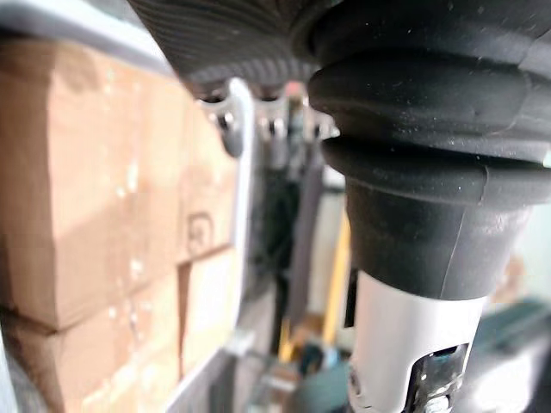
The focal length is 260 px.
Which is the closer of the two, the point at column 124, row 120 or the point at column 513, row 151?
The point at column 513, row 151
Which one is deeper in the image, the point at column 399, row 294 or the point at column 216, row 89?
The point at column 216, row 89
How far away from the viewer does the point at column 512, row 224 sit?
6.3 cm
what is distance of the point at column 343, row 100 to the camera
6.2 cm
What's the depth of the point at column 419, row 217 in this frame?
6.2 cm
